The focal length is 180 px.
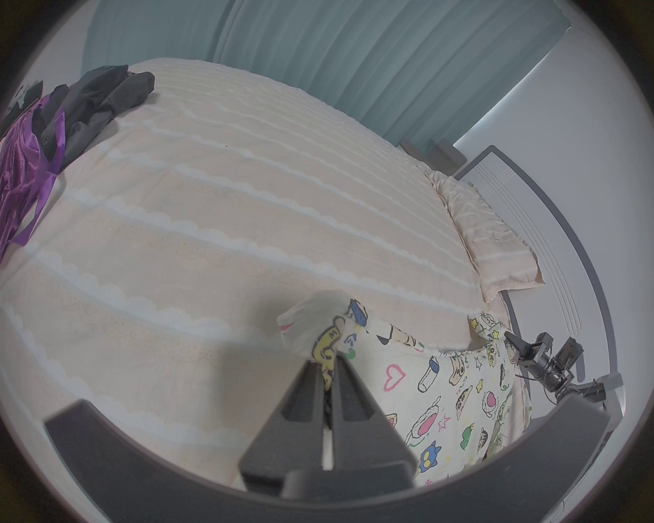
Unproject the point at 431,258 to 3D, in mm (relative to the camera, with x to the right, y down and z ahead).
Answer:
(218, -7, 332)

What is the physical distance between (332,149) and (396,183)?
21.6 centimetres

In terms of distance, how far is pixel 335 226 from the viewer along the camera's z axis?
8.99 inches

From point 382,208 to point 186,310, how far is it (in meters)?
0.334

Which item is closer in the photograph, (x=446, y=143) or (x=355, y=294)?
(x=355, y=294)

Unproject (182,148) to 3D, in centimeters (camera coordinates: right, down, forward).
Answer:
(-19.0, -15.0, 16.7)

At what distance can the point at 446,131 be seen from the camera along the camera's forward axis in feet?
3.363

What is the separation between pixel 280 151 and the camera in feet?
0.862

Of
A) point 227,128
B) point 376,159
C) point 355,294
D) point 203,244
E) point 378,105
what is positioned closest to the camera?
point 203,244

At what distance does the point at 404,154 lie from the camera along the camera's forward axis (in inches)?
34.02

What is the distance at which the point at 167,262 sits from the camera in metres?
0.112

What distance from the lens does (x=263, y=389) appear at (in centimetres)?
10.3

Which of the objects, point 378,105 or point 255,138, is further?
point 378,105

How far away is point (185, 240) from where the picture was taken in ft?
0.418

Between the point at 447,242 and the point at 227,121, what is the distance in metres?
0.597

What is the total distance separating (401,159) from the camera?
71.0cm

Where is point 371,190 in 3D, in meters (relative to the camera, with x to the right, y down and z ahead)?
(0.095, -0.147, 0.345)

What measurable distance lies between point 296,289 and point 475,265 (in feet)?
2.010

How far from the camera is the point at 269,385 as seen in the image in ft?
0.351

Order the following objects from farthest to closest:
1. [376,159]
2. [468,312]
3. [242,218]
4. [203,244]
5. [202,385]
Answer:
[376,159]
[468,312]
[242,218]
[203,244]
[202,385]

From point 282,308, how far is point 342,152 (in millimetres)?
406

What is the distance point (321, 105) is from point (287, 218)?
2.588 feet

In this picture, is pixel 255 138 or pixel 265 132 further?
pixel 265 132
